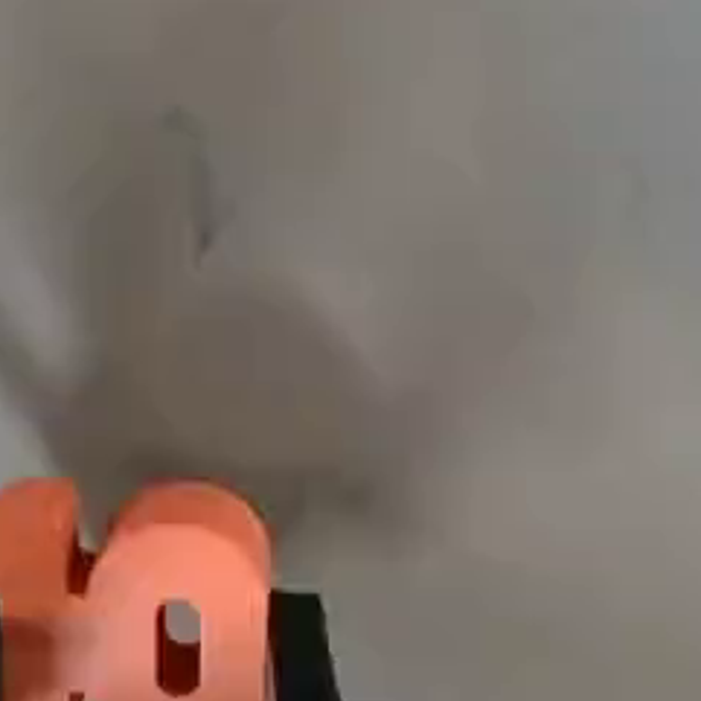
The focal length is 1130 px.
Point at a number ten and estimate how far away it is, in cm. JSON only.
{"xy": [79, 615], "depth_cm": 14.4}
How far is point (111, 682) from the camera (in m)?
0.145
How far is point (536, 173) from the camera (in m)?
0.158
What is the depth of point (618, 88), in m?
0.154
